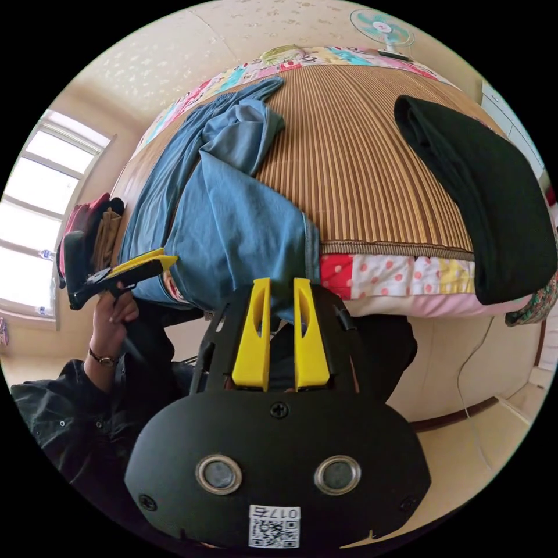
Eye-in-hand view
Question: Tell me the distance from the viewpoint to the spot at pixel x=287, y=166. I need it in cm. Answer in JSON.
Answer: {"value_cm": 19.9}

Question: How far is the spot at pixel x=212, y=236 to the spot at pixel x=287, y=166 in cm? Answer in JSON.
Answer: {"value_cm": 15.2}

Question: Which lies at the greater depth: the spot at pixel x=212, y=236 or the spot at pixel x=329, y=224? Answer in JSON.
Answer: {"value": "spot at pixel x=212, y=236"}

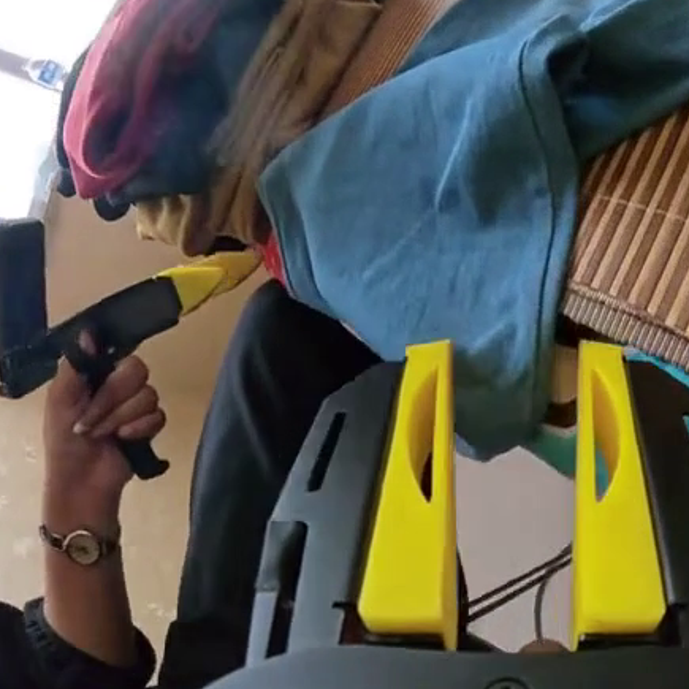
Question: Tell me the distance from the viewpoint to the spot at pixel x=352, y=654. I need it in cm. Answer in JSON.
Answer: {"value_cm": 5.1}

Question: How far is the spot at pixel x=270, y=132 to the spot at pixel x=235, y=658 in cm? Answer in JSON.
Answer: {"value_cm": 42.7}

Question: Which lies at the greater depth: the spot at pixel x=235, y=658 or the spot at pixel x=629, y=479? Answer in JSON.
Answer: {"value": "spot at pixel x=235, y=658"}

